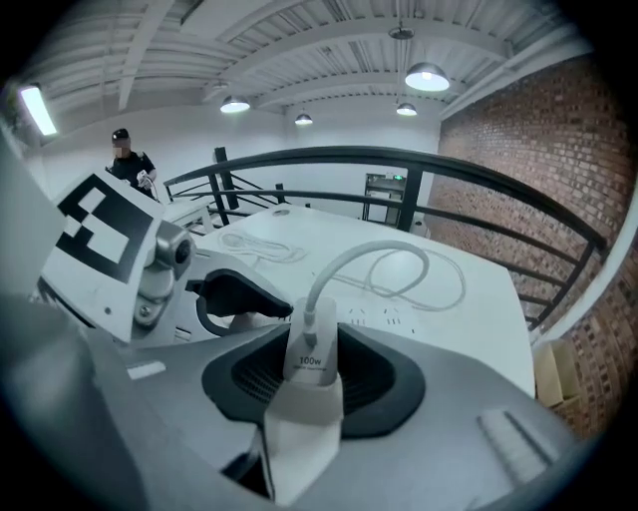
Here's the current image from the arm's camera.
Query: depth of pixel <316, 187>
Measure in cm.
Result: 529.3 centimetres
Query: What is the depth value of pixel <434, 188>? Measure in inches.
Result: 141.5 inches
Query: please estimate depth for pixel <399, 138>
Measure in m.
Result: 3.523 metres
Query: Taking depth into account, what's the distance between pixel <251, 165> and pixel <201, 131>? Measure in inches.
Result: 137.8 inches
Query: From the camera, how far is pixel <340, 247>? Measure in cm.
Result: 33.3 centimetres
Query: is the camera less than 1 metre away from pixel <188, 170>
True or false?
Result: false
